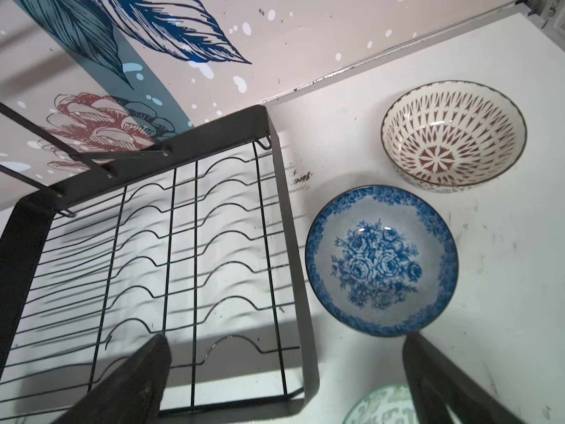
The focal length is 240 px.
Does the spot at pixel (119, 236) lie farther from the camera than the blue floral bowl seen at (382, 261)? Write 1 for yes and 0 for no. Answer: 1
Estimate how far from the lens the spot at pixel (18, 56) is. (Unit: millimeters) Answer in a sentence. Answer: The z-distance from the camera to the spot at pixel (18, 56) is 327 mm.
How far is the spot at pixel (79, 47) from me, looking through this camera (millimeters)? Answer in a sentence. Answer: Seen from the camera, the spot at pixel (79, 47) lies at a depth of 328 mm.
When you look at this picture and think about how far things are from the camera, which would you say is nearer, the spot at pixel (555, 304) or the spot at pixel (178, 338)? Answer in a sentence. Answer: Of the spot at pixel (555, 304) and the spot at pixel (178, 338), the shallower in depth is the spot at pixel (555, 304).
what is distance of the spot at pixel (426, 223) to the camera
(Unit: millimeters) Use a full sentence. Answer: The distance between the camera and the spot at pixel (426, 223) comes out to 202 mm.
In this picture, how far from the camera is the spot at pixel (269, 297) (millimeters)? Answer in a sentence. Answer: The range from the camera to the spot at pixel (269, 297) is 263 mm.
